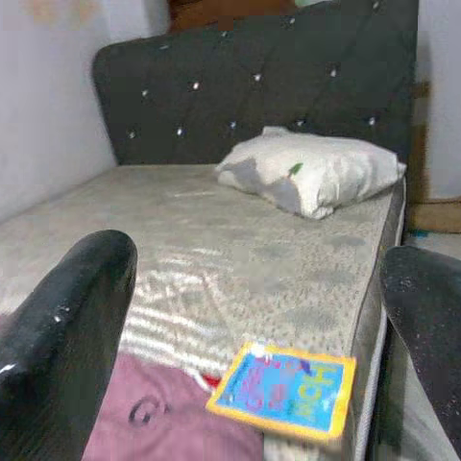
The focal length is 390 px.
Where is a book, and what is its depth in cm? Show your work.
Pixel: (294, 388)
Endpoints: (226, 371), (348, 405)
Size in the image = sqrt((348 - 226)**2 + (405 - 371)**2) = 127 px
Physical size ~ 18.2 cm
Depth = focal length * physical size / size in the image = 390 * 18.2 / 127 = 55.9 cm
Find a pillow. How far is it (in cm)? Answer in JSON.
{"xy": [314, 173], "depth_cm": 110.3}
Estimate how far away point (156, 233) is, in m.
1.150
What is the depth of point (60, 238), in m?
1.214
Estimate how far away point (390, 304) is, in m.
0.100
